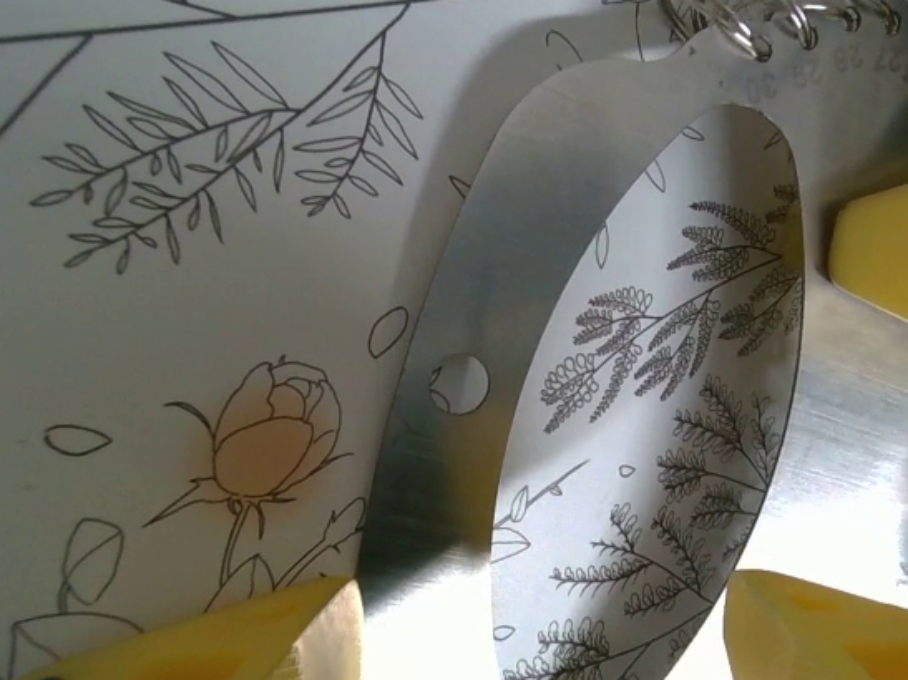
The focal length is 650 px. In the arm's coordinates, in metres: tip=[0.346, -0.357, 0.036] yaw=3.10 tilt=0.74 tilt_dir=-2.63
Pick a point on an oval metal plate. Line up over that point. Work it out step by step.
Oval metal plate: at (435, 415)
Where the gripper would land: (478, 563)
Error right in the picture ≈ -0.007 m
Error up in the picture ≈ 0.027 m
Picture right, in the arm's axes = (cos(yaw), sin(yaw)) = (cos(3.10), sin(3.10)) = (-0.999, 0.042)
Picture up, in the arm's axes = (-sin(yaw), cos(yaw)) = (-0.042, -0.999)
Move = error right × picture right + error up × picture up = -0.007 × (-0.999, 0.042) + 0.027 × (-0.042, -0.999) = (0.006, -0.027) m
Target = tip + move = (0.346, -0.357) + (0.006, -0.027) = (0.352, -0.384) m
Length of the move = √(0.006² + (-0.027)²) = 0.028 m
Lined up already (within 0.02 m)? 0.028 ≥ 0.02, so no
